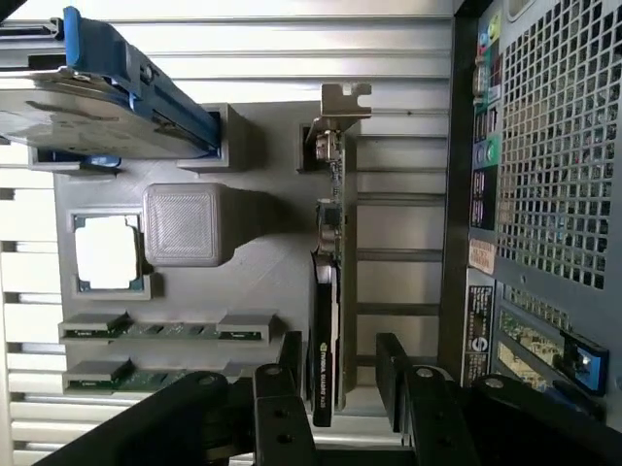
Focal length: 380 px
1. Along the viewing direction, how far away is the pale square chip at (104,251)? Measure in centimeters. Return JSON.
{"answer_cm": 25.8}
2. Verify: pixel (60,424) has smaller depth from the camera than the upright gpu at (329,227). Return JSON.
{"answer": false}
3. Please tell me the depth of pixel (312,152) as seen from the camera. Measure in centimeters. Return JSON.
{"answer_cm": 23.2}
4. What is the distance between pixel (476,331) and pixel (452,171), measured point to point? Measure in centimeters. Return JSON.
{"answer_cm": 10.7}
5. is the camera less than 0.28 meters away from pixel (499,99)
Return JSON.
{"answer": true}
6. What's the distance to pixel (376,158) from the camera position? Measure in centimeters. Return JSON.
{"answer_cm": 26.7}
